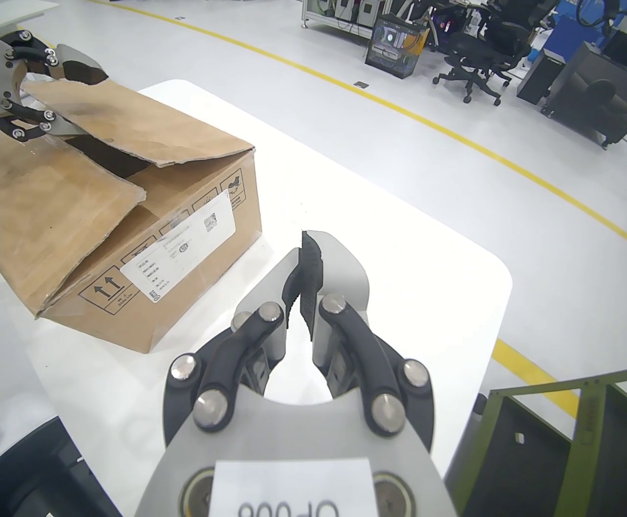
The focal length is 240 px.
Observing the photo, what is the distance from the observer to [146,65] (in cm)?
204.6

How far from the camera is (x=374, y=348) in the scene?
7.2 centimetres

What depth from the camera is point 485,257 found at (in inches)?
15.91

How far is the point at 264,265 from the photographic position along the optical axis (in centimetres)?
36.9

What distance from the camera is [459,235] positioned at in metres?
0.422

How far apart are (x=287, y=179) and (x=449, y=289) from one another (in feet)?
1.161

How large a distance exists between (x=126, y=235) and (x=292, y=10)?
474.0 centimetres

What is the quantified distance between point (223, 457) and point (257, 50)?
10.426ft

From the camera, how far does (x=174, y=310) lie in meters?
0.295

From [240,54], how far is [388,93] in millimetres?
1516

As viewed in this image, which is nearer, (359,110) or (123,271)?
(123,271)

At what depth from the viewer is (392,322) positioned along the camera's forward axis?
1.094 feet

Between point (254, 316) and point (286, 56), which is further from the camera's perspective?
point (286, 56)

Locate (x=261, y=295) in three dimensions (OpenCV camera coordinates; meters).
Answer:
(-0.017, 0.018, 0.096)

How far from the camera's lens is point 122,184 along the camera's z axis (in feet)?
0.670

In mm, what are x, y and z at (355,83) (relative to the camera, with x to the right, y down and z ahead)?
(492, -1537, 2063)

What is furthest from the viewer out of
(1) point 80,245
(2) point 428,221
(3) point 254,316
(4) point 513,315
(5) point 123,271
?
(4) point 513,315
